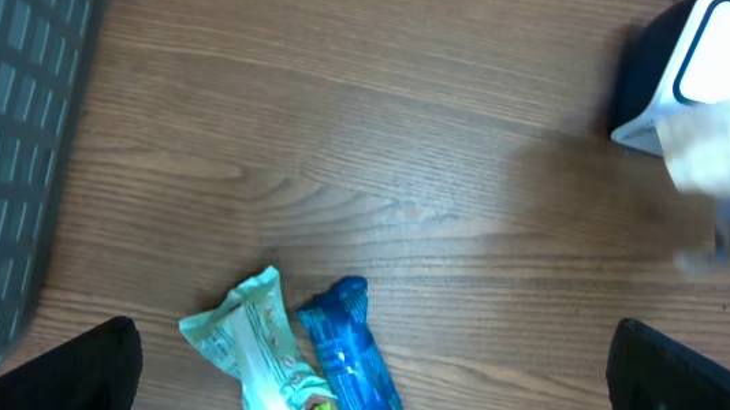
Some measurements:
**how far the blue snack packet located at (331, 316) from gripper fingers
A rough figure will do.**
about 25 centimetres

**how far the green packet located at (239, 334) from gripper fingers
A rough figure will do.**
about 25 centimetres

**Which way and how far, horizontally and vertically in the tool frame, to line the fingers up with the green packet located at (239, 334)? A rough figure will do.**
9 centimetres to the left; 16 centimetres down

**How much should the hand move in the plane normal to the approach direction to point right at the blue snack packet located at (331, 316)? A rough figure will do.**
3 centimetres to the left; 16 centimetres down

